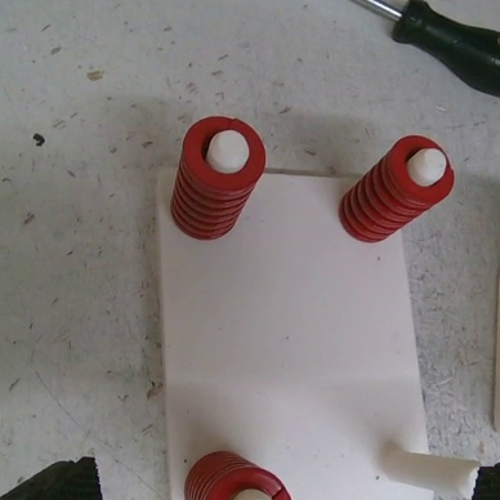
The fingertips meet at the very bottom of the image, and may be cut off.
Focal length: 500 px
Exercise: find the lateral displacement from the fingertips to the large red spring near <210, 199>. Give it in millimetres. Digits only. Count right as positive. -31
In the wrist view, how should the gripper be shifted to sit in line with the screwdriver (millimetres)? Digits only. Use signs: + is right and up. (111, 81)
Along the gripper's forward direction, how far do the fingertips have left to the screwdriver (millimetres)? Digits only. 250
Along the tool's up/down axis, how far is the large red spring near <210, 199> from the gripper's pointing line (millimetres)? Digits only. Count up as positive. 31
How far should the end effector advance along its axis to be level with the white base plate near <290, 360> (millimetres)? Digits only. 122
